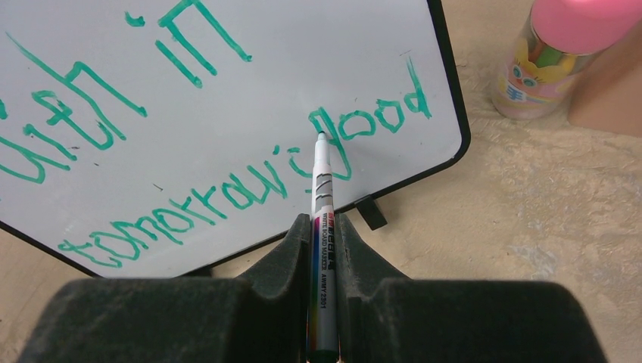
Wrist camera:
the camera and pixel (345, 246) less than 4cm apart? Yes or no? no
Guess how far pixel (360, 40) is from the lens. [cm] 16.1cm
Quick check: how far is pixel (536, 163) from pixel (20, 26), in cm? 30.5cm
